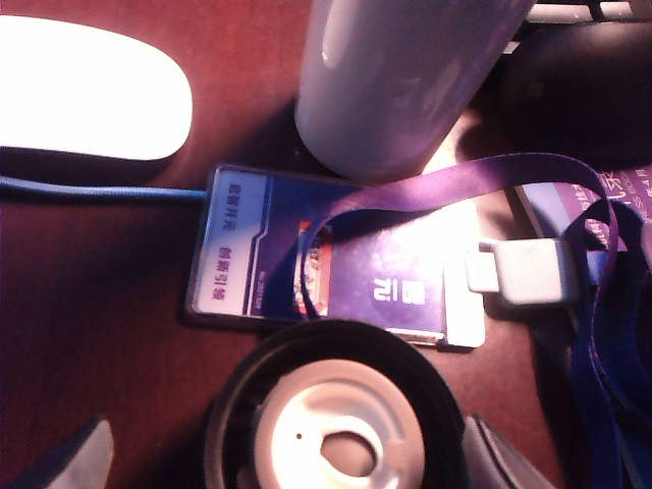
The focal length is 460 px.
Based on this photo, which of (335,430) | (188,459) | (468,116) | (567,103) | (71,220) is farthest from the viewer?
(468,116)

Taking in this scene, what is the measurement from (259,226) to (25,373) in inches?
3.30

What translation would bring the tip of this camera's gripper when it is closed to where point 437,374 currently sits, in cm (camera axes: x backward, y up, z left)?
(-1.7, 0.5, -3.5)

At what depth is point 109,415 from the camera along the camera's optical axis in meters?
0.138

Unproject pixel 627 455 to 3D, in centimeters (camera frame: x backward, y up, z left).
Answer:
(-15.8, -7.3, -10.1)

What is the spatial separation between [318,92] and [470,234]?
8.0 cm

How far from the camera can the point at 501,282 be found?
0.175 m

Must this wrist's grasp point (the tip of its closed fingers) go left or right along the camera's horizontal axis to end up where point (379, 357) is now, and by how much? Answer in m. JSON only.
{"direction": "right", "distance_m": 0.021}

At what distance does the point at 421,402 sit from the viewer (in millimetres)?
113

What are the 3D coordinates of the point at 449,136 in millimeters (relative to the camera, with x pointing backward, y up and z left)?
(-211, 49, -54)

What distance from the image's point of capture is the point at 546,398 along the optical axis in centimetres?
16.7

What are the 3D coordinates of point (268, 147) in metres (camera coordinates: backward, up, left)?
(-0.190, 0.039, 0.026)

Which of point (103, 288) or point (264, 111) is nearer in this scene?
point (103, 288)

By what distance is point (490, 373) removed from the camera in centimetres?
16.7

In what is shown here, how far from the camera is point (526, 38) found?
199 mm

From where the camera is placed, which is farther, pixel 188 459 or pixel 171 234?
pixel 171 234

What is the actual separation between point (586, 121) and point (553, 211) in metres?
0.041

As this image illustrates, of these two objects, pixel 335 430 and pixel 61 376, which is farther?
pixel 61 376

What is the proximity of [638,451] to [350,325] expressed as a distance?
0.119 meters

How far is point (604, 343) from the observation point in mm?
167

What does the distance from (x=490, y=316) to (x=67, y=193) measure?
159 millimetres

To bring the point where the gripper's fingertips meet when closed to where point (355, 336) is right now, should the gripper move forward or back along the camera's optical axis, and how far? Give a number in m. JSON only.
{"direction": "forward", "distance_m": 0.022}

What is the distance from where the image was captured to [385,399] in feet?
0.358

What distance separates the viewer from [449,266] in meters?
0.176

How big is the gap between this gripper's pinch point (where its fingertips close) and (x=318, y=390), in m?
0.014

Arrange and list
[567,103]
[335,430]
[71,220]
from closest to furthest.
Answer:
[335,430] < [71,220] < [567,103]

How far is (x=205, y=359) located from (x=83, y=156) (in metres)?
0.082
